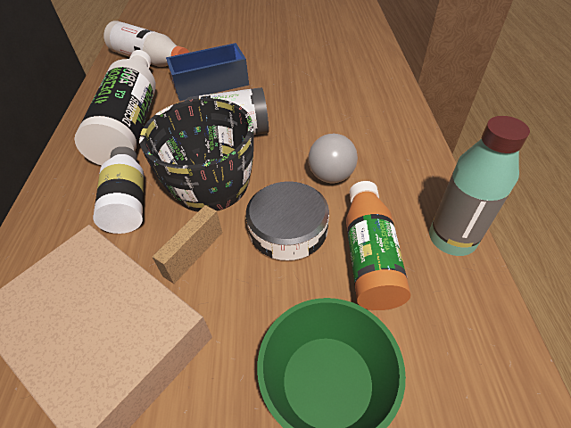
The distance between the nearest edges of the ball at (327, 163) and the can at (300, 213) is 2.5 cm.
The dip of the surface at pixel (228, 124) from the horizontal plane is 83 deg.
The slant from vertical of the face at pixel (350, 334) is 21 deg.
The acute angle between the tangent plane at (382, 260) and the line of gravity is 88 deg.
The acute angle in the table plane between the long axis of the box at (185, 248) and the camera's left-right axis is 57 deg.
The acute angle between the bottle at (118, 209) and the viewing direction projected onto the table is 10 deg.
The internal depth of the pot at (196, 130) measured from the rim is 7.7 cm.
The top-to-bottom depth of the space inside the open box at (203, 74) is 3.9 cm.
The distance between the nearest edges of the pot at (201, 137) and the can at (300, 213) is 2.1 cm.
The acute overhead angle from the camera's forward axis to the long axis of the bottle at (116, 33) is 55 deg.
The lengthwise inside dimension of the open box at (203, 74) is 10.2 cm.
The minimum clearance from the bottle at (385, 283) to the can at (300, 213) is 1.8 cm.
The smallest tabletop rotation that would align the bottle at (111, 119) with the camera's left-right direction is 88 deg.
